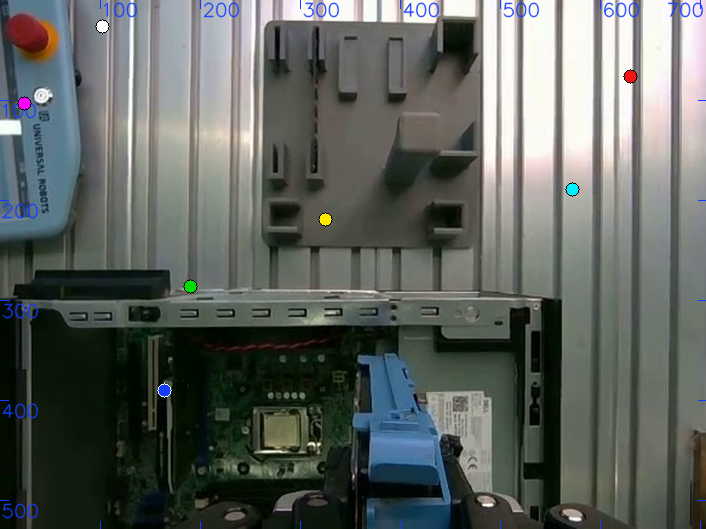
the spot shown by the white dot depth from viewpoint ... 47.2 centimetres.
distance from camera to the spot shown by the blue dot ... 38.2 centimetres.
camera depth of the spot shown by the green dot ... 46.4 centimetres.
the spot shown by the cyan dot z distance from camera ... 46.9 centimetres.
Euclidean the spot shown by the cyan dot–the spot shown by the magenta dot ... 51.4 centimetres.
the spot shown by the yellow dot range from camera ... 45.9 centimetres.
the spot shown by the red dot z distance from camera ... 47.3 centimetres.
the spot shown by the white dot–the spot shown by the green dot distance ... 26.7 centimetres.
